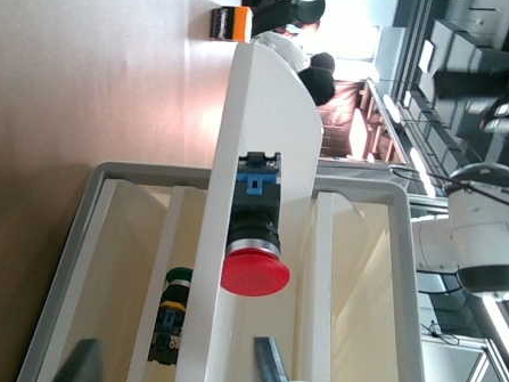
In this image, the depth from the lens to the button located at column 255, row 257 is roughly 20 cm.
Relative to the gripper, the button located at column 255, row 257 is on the right.
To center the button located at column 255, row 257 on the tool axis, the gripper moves 3 cm right and 3 cm up.
